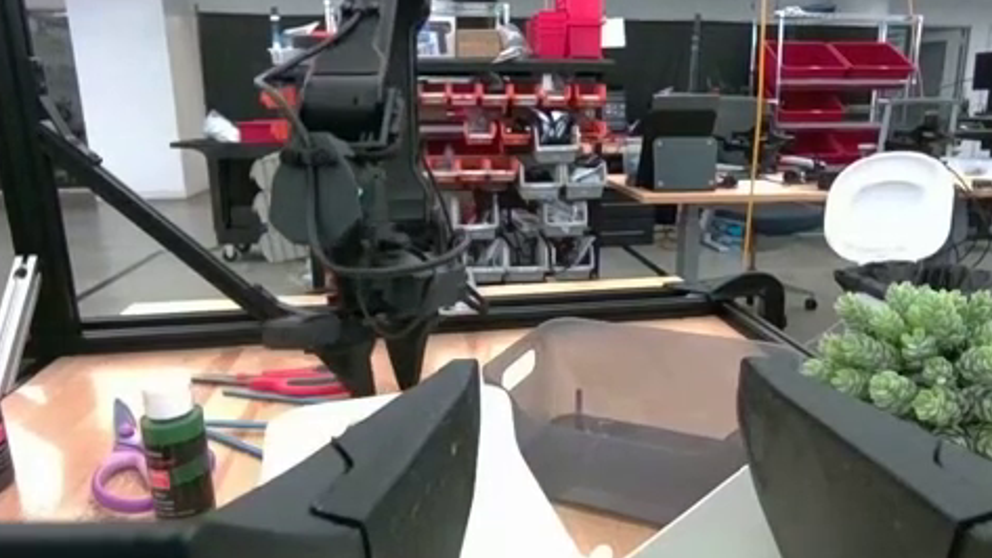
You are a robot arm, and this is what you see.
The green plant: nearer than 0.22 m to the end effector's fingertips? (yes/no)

No

